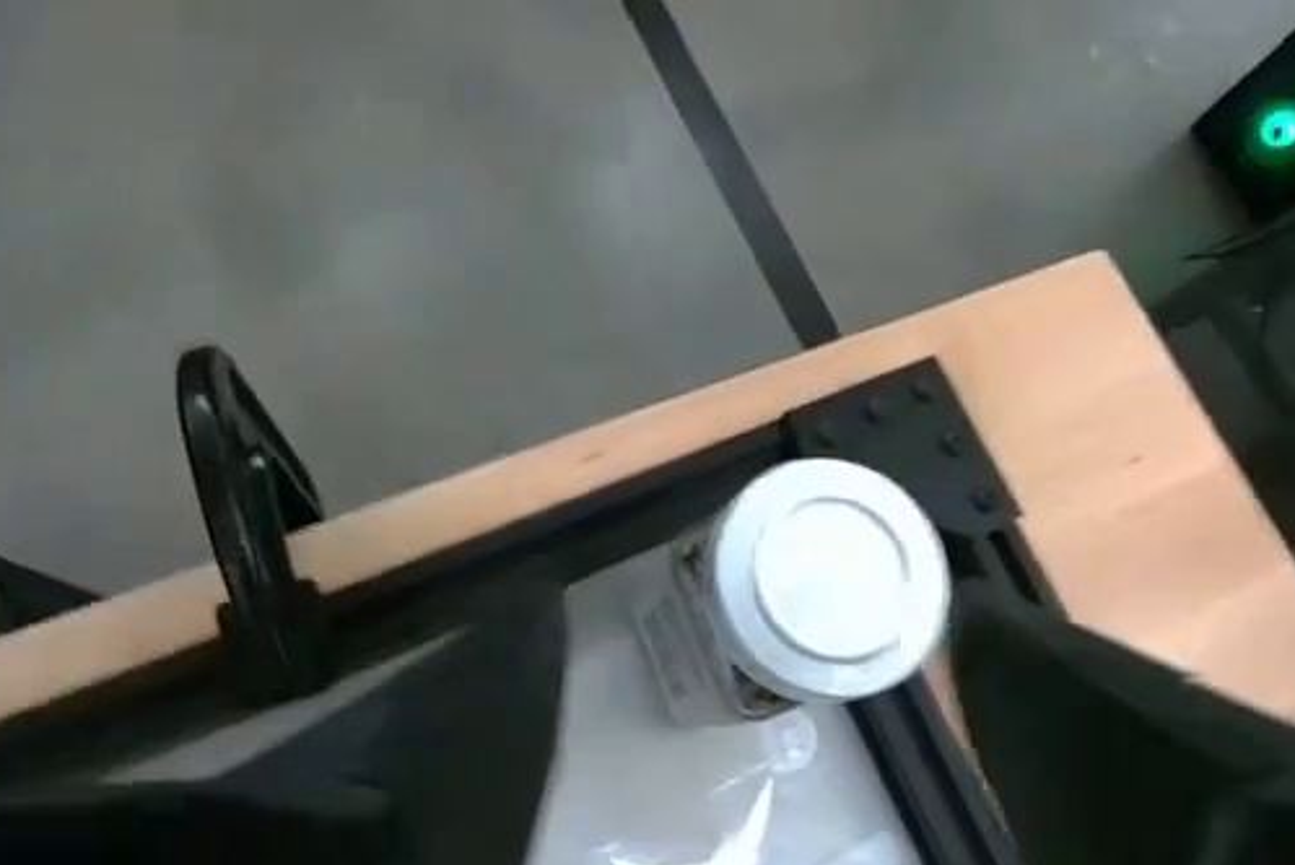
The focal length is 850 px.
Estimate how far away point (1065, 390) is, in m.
0.313
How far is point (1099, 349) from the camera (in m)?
0.324
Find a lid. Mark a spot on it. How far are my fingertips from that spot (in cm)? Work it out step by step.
Where the fingertips would meet: pixel (766, 613), depth ≈ 10.9 cm
Lid: pixel (831, 567), depth ≈ 15.4 cm
Ahead = object depth − fingertip depth = 15.4 − 10.9 = 4.5 cm
Right of the fingertips ≈ 1.6 cm
Down from the fingertips ≈ -0.1 cm
Total distance = √(ahead² + right² + down²) = √(4.5² + 1.6² + (-0.1)²) = 4.8 cm
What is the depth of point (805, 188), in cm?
129.6
